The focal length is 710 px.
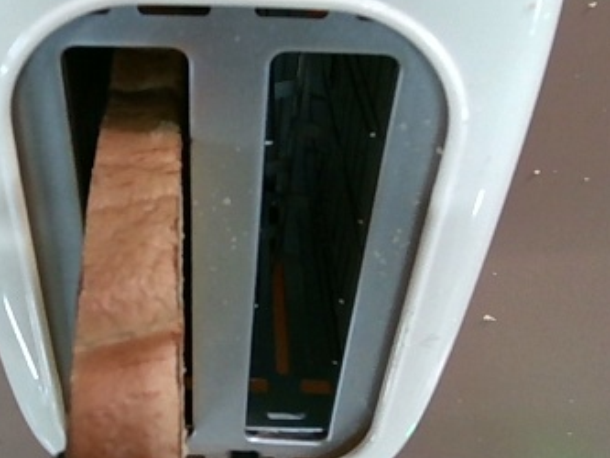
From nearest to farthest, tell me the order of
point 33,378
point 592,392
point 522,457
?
point 33,378 < point 592,392 < point 522,457

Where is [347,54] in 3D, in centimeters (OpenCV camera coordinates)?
(0.8, -3.5, 14.5)

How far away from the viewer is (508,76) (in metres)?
0.142

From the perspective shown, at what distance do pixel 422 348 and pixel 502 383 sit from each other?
0.297 meters

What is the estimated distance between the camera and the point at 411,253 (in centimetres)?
16.9

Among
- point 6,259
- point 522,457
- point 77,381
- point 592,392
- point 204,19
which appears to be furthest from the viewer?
point 522,457

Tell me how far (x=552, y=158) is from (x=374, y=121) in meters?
0.228

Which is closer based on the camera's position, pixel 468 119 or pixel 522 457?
pixel 468 119

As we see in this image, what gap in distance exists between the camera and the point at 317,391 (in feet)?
0.696

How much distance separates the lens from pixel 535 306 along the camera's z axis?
0.421 m

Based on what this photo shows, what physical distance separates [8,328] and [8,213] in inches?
1.53

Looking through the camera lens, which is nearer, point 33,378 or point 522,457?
point 33,378

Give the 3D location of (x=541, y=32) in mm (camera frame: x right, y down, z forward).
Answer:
(43, -37, 138)

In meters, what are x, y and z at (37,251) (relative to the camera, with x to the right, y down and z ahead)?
(-0.063, 0.005, 0.160)

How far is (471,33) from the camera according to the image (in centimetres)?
13.4

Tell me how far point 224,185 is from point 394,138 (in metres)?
0.038

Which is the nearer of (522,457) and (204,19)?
(204,19)

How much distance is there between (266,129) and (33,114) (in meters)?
0.049

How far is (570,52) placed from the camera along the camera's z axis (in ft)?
1.053

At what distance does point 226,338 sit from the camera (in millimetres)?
188

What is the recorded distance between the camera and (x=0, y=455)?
1.596 feet

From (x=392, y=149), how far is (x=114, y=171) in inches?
2.31

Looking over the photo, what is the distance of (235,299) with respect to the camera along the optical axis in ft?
0.590
